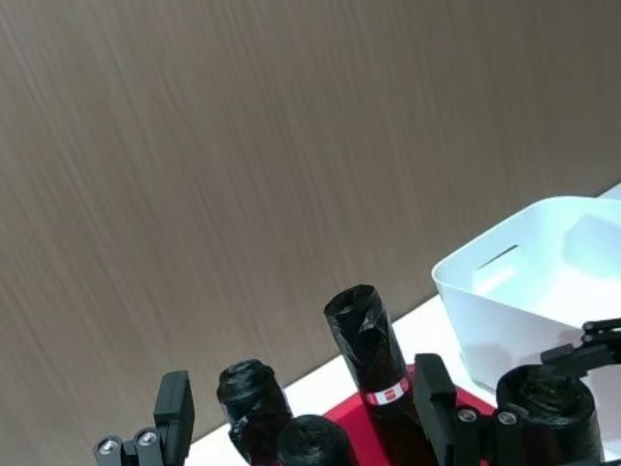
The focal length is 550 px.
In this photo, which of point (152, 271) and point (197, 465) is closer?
point (152, 271)

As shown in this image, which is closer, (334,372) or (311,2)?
(311,2)

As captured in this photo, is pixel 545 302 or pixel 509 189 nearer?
pixel 545 302

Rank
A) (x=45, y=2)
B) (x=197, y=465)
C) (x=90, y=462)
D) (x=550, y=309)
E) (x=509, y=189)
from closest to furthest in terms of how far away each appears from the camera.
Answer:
(x=45, y=2) → (x=90, y=462) → (x=197, y=465) → (x=550, y=309) → (x=509, y=189)

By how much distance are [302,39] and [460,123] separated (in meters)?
0.233

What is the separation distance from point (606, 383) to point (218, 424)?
1.209 feet

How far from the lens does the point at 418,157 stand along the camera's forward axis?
0.651m

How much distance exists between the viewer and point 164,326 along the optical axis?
53.6cm

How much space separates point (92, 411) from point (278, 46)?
0.397 metres

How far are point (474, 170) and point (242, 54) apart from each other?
334 millimetres

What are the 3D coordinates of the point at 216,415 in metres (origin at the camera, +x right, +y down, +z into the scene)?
(-0.099, 0.190, 0.580)

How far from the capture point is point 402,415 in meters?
0.411

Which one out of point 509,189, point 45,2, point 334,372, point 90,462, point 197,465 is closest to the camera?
point 45,2

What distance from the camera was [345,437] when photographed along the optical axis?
0.940 feet

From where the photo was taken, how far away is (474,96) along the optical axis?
0.672 meters

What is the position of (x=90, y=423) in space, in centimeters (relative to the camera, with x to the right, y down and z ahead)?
(-20.7, 18.0, 51.4)

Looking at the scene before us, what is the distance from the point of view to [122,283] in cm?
51.0

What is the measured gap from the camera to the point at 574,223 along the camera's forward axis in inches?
22.89

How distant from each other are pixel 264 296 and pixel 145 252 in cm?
13.8

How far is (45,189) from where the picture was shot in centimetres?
46.5

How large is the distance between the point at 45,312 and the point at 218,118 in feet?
0.787

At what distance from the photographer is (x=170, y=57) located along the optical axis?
0.496 m

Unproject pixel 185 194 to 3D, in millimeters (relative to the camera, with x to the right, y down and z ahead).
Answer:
(-122, -38, 525)
